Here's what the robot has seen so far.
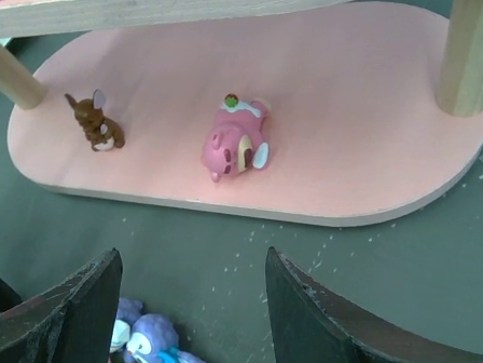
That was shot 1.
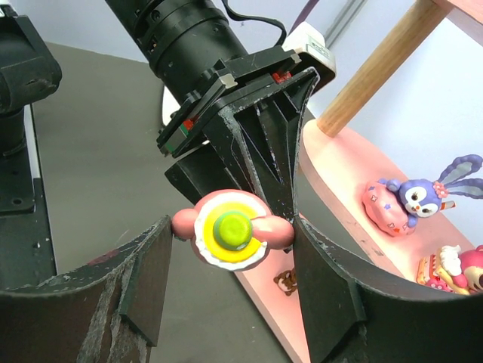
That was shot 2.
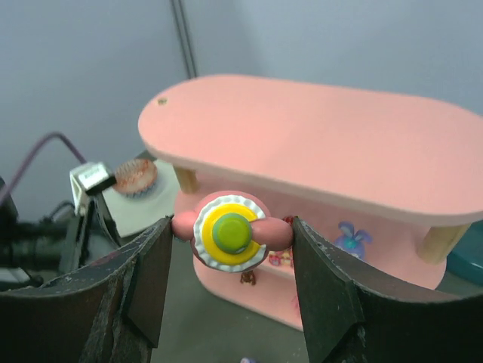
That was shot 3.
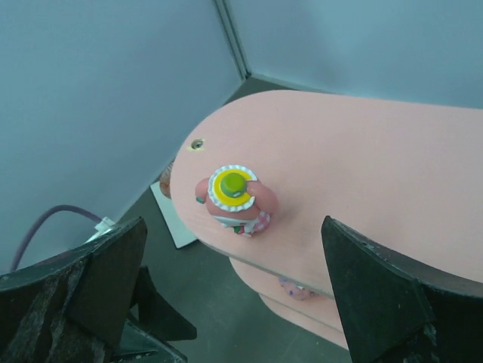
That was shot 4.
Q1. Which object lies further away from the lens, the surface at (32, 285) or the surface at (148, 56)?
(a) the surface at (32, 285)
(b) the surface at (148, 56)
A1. b

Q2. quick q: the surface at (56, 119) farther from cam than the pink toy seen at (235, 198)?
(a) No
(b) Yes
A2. b

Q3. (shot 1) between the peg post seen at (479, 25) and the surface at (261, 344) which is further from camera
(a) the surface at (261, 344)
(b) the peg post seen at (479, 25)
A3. a

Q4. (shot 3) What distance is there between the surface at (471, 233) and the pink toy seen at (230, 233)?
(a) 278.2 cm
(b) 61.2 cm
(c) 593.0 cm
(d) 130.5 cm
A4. b

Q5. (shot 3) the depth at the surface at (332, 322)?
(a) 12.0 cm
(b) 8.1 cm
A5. b

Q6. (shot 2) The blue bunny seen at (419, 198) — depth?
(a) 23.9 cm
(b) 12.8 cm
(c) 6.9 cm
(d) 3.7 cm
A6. a

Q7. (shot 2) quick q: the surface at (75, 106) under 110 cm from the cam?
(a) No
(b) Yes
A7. b

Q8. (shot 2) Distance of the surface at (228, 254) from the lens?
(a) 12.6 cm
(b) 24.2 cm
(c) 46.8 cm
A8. a

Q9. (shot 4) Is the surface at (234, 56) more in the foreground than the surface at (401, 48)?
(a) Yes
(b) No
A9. b

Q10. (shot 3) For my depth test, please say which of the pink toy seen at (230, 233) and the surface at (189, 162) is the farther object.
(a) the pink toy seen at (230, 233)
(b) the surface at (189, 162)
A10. b

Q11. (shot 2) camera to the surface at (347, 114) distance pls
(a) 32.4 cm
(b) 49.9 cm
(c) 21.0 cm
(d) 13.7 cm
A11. a

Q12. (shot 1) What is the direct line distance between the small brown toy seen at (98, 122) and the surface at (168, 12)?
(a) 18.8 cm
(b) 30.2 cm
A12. a

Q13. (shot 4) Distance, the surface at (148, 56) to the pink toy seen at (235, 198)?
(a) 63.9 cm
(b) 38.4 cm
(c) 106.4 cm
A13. a

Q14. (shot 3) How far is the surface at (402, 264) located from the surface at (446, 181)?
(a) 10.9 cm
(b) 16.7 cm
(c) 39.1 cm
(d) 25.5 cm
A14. b

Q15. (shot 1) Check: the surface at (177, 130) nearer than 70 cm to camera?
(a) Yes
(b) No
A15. a

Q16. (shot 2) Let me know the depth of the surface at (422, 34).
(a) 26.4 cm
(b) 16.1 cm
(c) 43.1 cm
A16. a

